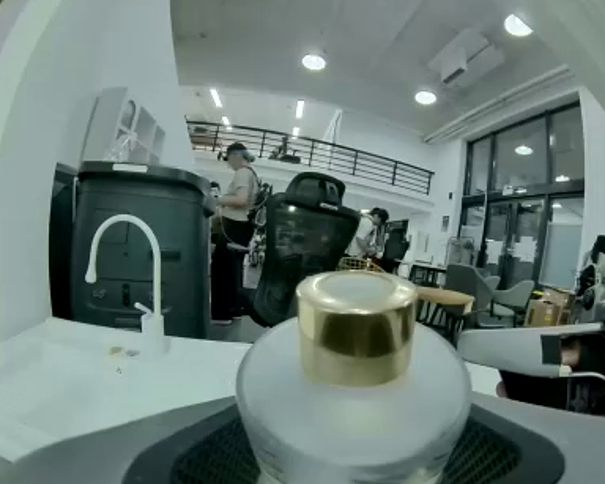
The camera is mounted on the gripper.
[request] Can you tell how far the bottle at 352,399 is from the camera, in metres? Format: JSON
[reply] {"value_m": 0.05}
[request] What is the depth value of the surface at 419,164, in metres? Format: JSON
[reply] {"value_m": 6.32}
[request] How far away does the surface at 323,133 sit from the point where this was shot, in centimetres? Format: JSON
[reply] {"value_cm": 634}
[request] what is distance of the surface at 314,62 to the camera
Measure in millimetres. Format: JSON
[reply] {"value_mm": 4834}
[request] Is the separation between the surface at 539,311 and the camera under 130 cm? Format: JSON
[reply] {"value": false}
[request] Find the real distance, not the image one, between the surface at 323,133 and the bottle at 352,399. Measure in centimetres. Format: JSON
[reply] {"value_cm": 698}
